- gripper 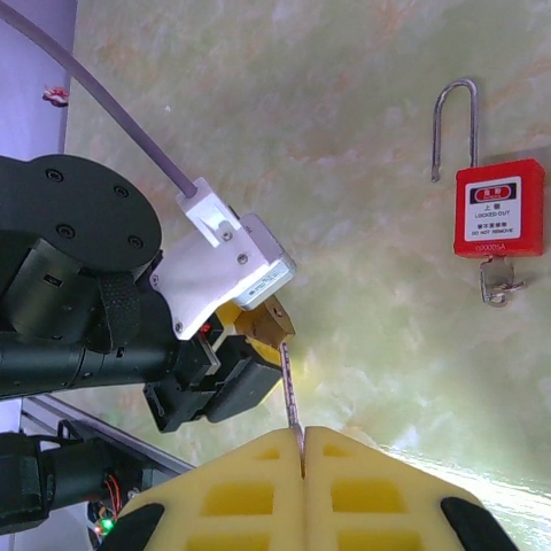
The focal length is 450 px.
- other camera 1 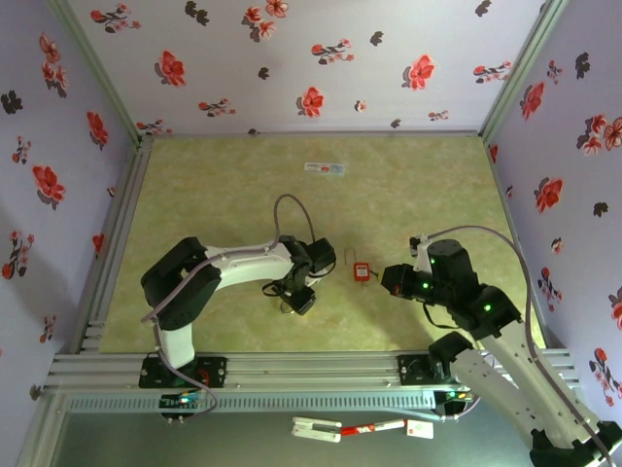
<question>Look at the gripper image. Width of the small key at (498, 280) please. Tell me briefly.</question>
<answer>Just about 21 millimeters.</answer>
